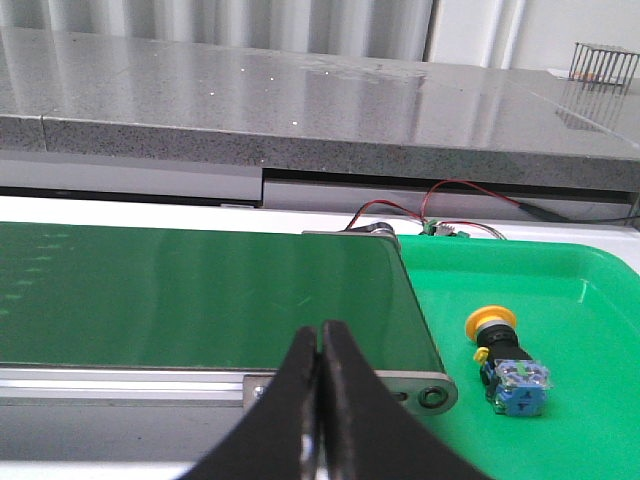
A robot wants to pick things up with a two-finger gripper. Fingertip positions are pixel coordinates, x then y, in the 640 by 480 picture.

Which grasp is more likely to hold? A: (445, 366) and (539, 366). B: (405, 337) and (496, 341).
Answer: A

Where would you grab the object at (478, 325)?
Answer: [[447, 378], [551, 373]]

